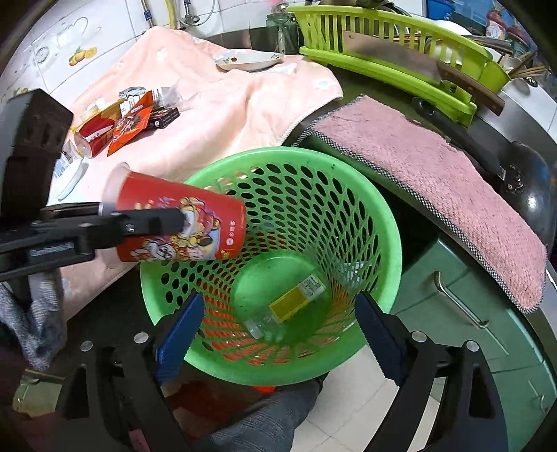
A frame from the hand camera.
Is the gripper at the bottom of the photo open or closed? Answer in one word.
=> Open
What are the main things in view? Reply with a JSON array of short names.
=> ["green colander", "red can", "item with a yellow label", "green dish rack", "large knife", "pink cloth", "black pan handle", "packets"]
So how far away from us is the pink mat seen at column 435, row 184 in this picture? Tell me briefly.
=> The z-distance from the camera to the pink mat seen at column 435, row 184 is 17.8cm.
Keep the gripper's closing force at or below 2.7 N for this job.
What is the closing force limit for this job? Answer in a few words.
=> 2.7 N
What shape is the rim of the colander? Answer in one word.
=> Round
